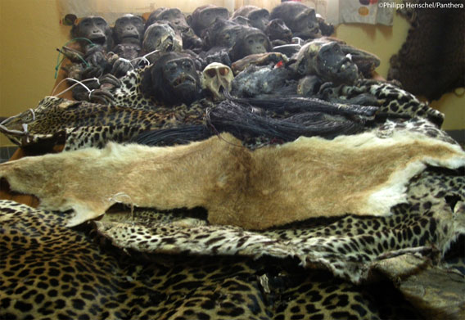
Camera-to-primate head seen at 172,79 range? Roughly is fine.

Its depth is about 7 feet.

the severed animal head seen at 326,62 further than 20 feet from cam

No

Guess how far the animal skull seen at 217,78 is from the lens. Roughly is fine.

Roughly 7 feet.

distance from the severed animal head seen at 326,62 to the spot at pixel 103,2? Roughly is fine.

That's roughly 3 feet.

